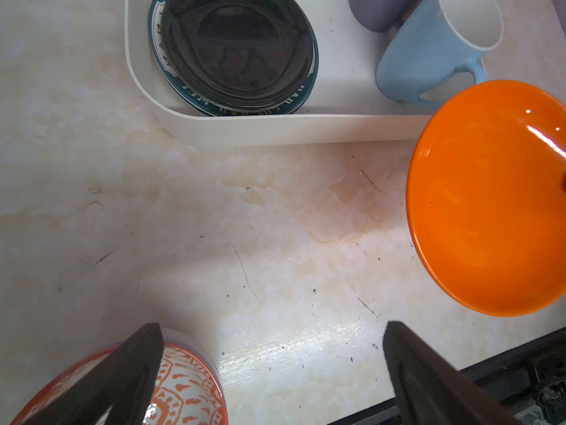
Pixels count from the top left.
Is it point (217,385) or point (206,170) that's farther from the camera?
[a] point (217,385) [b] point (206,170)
[b] point (206,170)
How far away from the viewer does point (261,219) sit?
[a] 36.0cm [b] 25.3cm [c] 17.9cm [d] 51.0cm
[b] 25.3cm
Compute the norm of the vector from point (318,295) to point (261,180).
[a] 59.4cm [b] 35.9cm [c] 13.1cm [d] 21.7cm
[c] 13.1cm
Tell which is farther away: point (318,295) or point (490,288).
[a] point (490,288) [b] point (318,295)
[b] point (318,295)
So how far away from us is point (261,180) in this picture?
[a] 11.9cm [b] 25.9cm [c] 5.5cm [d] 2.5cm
[b] 25.9cm
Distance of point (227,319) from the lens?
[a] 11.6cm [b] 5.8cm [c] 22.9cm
[c] 22.9cm
